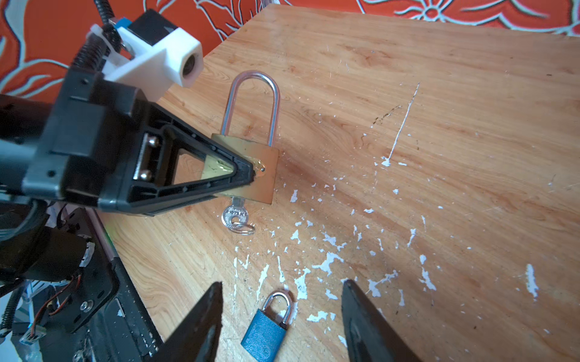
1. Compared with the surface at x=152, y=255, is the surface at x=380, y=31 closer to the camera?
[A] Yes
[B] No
B
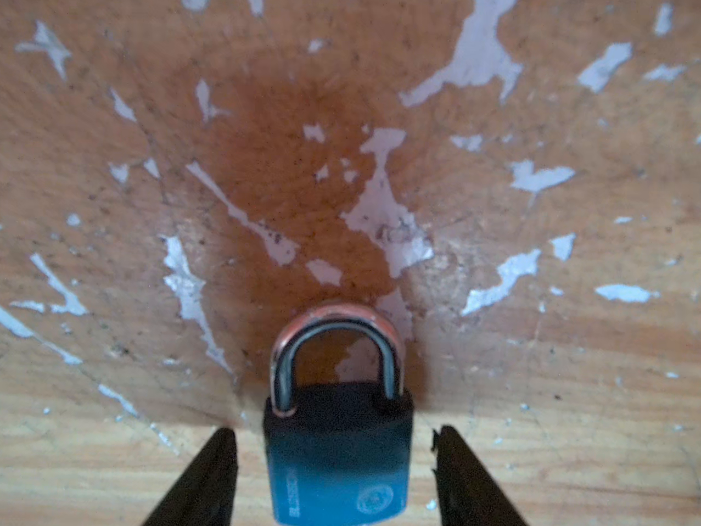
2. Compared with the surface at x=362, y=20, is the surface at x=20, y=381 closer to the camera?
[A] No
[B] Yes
A
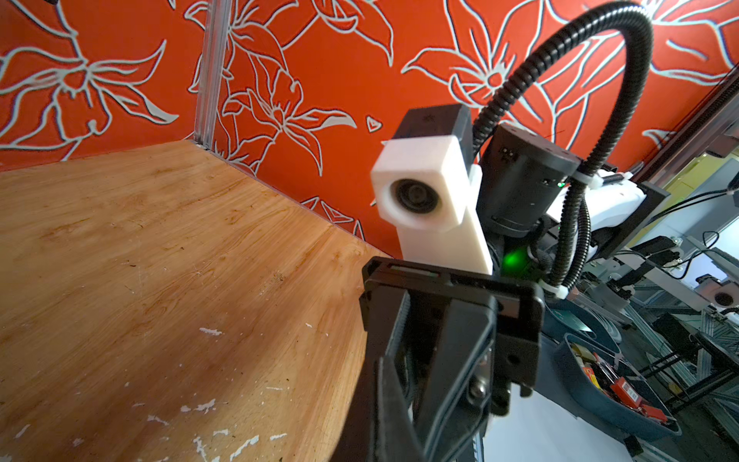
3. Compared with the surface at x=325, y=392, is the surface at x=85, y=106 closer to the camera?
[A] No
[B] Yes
A
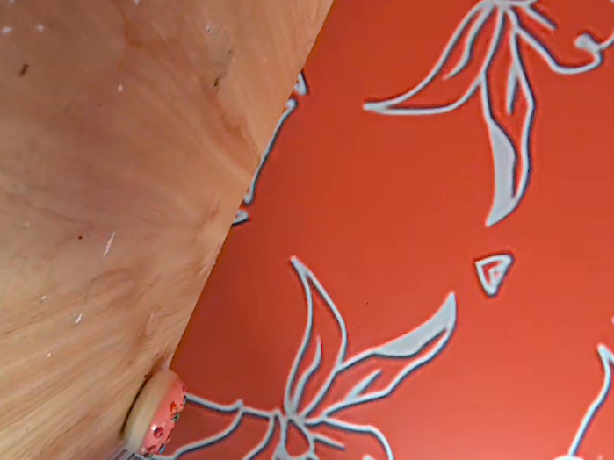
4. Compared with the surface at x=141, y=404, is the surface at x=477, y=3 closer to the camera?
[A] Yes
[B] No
B
